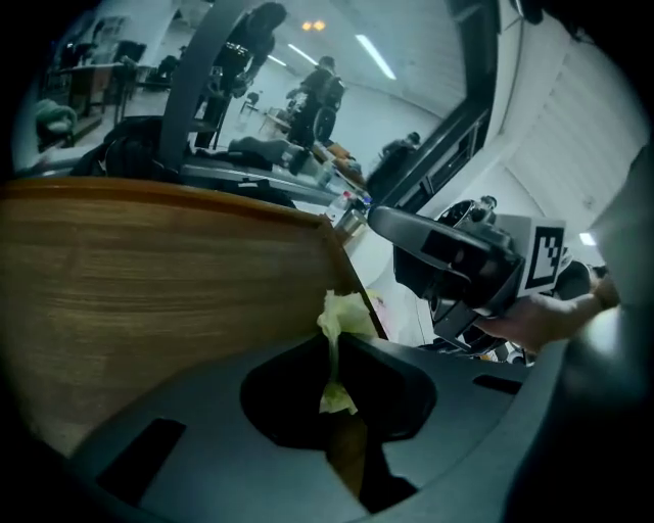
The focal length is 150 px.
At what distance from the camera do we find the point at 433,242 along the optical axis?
0.107 metres

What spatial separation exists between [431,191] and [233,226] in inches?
97.98

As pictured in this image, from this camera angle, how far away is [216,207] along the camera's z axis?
0.114 meters

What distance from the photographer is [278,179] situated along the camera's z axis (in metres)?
0.757

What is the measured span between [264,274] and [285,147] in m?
1.138

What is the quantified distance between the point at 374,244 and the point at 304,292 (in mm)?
643

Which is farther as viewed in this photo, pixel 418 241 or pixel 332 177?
pixel 332 177

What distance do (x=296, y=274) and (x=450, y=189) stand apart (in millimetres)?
2665

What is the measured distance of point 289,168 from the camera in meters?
0.984

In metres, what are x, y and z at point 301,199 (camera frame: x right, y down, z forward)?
(-0.159, -0.346, 0.828)

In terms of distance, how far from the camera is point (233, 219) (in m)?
0.123

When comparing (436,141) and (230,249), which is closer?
(230,249)

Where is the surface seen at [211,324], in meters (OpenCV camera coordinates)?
(-0.070, 0.037, 0.074)

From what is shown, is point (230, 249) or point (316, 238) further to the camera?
point (316, 238)

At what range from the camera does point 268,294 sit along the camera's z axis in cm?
10.7

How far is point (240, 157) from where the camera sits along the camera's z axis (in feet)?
2.027

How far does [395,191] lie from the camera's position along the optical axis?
4.831ft

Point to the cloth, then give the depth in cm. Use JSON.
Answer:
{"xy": [343, 316], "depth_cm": 10.9}
